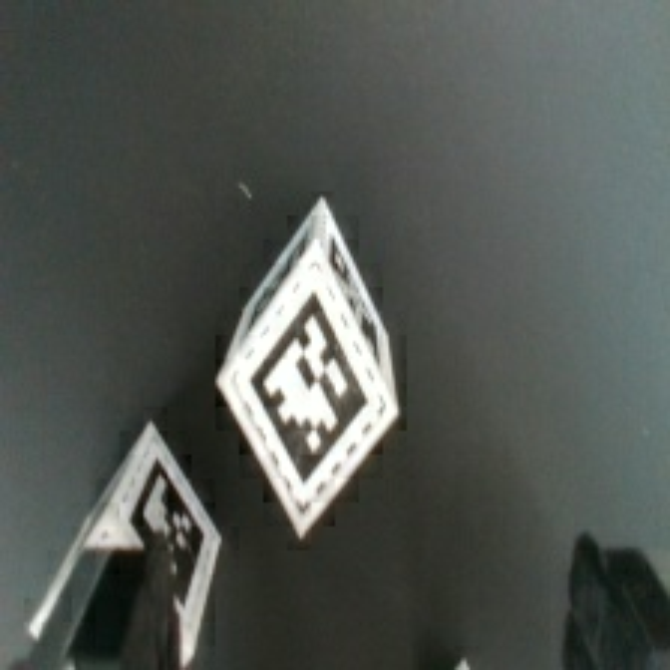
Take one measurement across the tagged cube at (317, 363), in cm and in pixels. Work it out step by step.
True size ~ 4.6 cm
Edge pixels: (230, 408), (385, 330)
Size in the image = sqrt((385 - 230)**2 + (408 - 330)**2) = 174 px
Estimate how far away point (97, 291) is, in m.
0.138
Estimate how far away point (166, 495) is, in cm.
13.8
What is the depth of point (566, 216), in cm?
13.3
